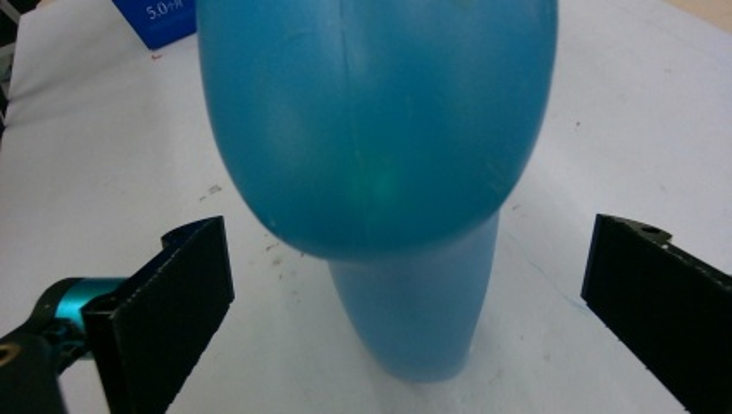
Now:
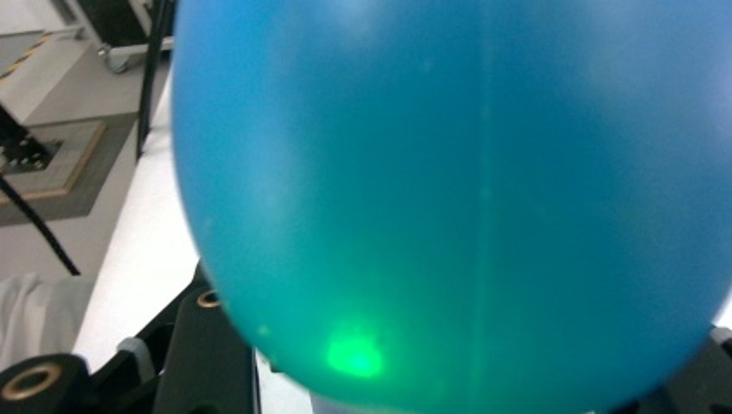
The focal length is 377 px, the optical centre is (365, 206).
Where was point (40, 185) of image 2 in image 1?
out of view
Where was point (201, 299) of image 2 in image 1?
on the gripper
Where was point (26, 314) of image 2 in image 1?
out of view
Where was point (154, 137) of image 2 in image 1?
[13, 106]
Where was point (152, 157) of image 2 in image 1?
[17, 129]
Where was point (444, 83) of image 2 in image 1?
out of view
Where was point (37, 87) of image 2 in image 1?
out of view
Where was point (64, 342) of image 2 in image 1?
out of view
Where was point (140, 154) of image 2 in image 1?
[2, 127]
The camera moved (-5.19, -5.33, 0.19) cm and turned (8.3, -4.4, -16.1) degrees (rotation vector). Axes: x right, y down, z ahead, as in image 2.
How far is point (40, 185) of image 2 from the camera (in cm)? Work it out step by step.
Same point in image 1: out of view, so can't triangulate
Estimated depth ≈ 144.0 cm
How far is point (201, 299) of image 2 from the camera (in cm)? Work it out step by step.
Same point in image 1: it moves with the camera, so can't triangulate
Estimated depth ≈ 8.0 cm
